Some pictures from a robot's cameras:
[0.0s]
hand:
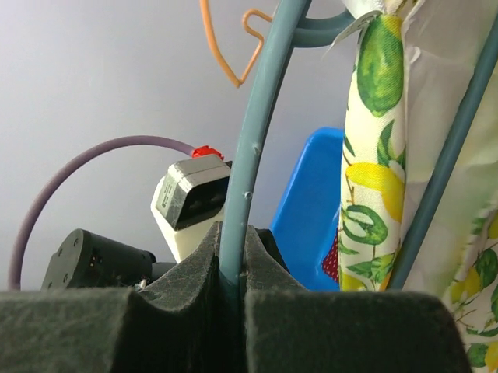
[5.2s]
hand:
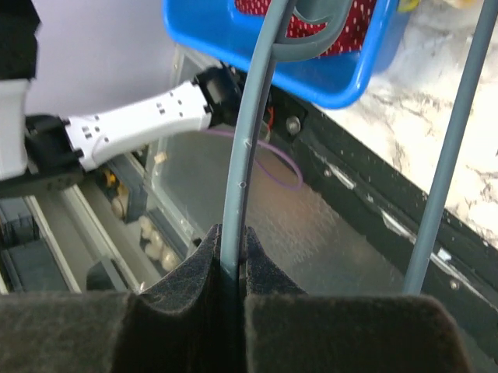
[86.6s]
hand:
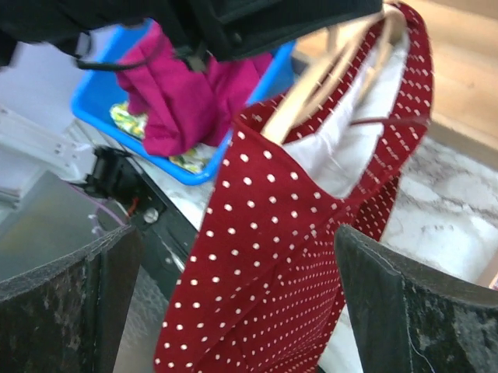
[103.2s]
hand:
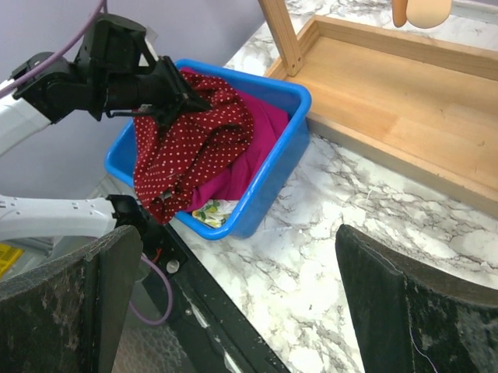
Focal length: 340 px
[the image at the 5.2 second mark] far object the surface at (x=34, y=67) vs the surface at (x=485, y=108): surface at (x=485, y=108)
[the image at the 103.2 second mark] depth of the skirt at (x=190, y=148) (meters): 0.564
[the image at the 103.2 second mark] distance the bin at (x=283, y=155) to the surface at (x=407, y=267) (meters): 0.500
